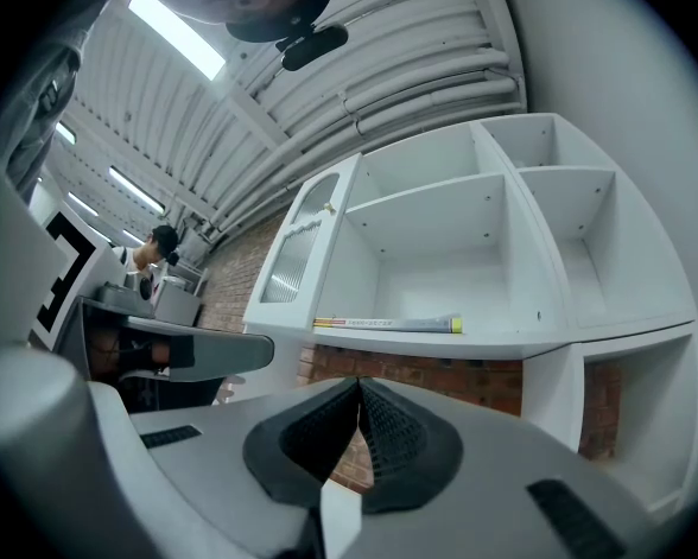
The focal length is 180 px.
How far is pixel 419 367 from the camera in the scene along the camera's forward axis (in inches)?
18.37

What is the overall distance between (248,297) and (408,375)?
1.243 meters

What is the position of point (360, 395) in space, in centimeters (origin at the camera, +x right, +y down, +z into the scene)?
(0.6, 7.2, 9.8)

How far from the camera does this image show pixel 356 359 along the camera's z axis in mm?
591

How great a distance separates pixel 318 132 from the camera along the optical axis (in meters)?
1.085

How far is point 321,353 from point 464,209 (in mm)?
685

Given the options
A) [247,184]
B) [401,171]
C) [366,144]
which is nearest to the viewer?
[401,171]

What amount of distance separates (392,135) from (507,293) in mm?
1170

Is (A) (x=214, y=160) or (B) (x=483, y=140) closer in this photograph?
(B) (x=483, y=140)

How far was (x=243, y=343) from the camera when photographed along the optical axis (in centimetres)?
10.5

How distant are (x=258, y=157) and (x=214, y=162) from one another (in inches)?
27.72

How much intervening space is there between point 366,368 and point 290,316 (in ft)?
1.113

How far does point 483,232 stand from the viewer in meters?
0.398

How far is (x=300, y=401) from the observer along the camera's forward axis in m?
0.071

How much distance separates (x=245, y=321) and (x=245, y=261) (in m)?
1.447

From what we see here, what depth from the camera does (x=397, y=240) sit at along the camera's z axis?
20.38 inches

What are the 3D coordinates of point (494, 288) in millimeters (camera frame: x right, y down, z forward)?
(380, 22, 385)

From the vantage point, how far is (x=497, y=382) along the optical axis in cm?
33.1

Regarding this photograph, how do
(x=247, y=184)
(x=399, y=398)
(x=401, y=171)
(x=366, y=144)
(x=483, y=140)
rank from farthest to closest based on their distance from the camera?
(x=247, y=184)
(x=366, y=144)
(x=401, y=171)
(x=483, y=140)
(x=399, y=398)

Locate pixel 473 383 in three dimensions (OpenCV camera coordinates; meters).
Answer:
(0.325, 0.276, 0.366)

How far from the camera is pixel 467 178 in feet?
0.981

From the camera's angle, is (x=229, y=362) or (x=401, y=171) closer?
(x=229, y=362)

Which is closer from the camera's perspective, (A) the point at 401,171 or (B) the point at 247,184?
(A) the point at 401,171
